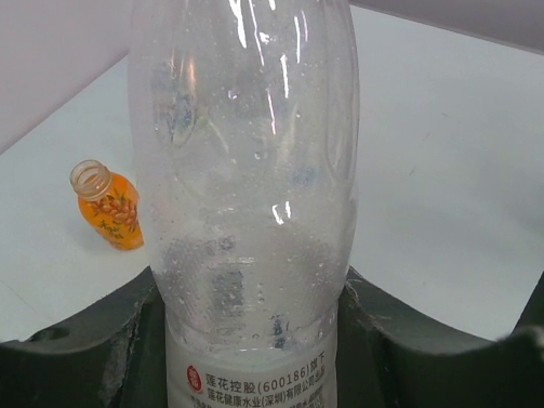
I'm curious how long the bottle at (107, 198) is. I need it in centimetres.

11.1

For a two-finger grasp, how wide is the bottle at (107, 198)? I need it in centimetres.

6.3

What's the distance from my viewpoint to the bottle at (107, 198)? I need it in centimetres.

44.8

